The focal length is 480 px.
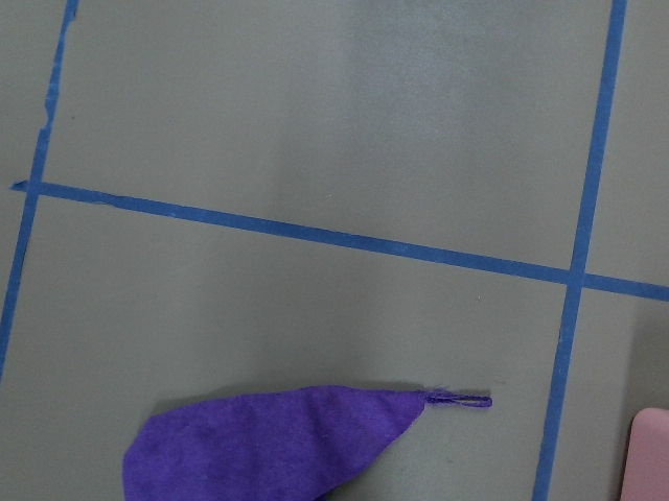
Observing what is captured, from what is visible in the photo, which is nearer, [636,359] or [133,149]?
[636,359]

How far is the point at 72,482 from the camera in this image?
350 mm

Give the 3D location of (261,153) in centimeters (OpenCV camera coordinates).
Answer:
(-5.4, -6.9, 35.0)

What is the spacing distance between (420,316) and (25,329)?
0.290m

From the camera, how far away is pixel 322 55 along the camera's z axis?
0.350 metres

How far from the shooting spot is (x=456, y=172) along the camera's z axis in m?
0.338

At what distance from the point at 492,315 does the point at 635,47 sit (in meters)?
0.210

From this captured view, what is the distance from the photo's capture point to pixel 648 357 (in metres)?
0.322

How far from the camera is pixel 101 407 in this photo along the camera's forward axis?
35.1cm

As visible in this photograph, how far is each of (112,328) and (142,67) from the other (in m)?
0.195

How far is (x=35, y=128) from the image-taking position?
1.199 feet

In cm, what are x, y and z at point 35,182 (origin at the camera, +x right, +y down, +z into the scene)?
(-22.7, -5.0, 36.3)

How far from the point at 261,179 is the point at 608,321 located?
0.258m

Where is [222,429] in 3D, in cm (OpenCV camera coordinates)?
(-7.5, 11.9, 31.8)

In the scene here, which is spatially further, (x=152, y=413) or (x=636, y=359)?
(x=152, y=413)

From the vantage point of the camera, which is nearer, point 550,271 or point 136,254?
point 550,271

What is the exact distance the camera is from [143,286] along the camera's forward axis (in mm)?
352

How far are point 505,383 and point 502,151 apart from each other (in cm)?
15.9

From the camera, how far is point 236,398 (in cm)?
33.2

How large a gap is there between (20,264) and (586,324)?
0.409 meters

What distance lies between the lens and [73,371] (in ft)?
1.160
